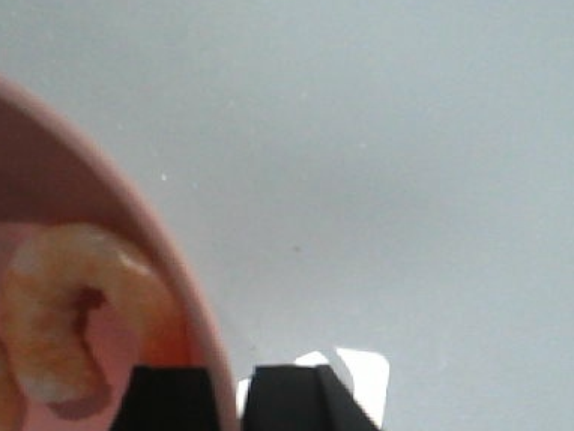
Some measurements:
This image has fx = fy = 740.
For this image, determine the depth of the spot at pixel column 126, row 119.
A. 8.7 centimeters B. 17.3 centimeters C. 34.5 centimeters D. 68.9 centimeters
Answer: B. 17.3 centimeters
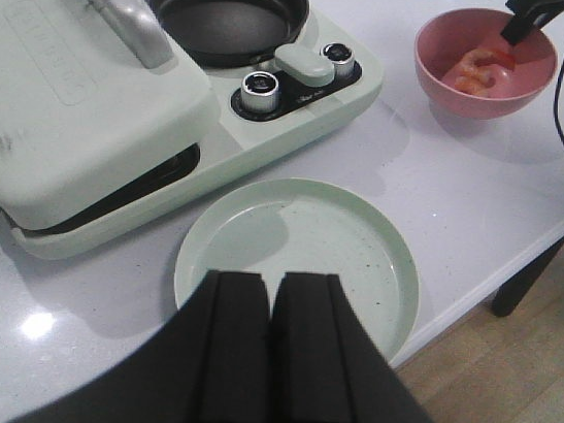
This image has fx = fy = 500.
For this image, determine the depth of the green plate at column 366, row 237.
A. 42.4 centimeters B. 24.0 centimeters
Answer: A. 42.4 centimeters
